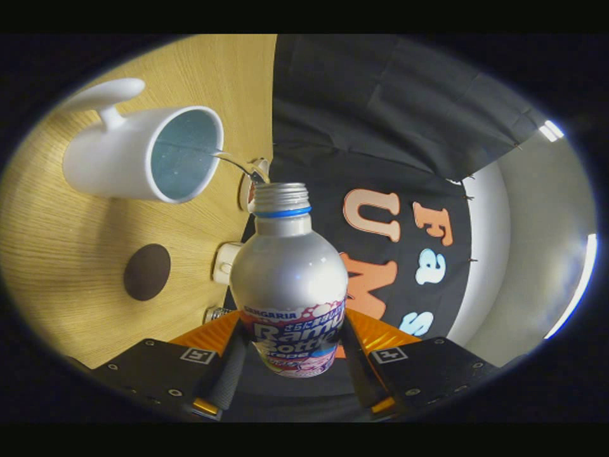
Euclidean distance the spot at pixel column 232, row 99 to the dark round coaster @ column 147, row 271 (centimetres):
36
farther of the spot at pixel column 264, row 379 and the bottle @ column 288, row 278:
spot at pixel column 264, row 379
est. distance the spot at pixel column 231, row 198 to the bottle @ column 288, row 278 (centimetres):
46
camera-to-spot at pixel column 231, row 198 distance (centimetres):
50
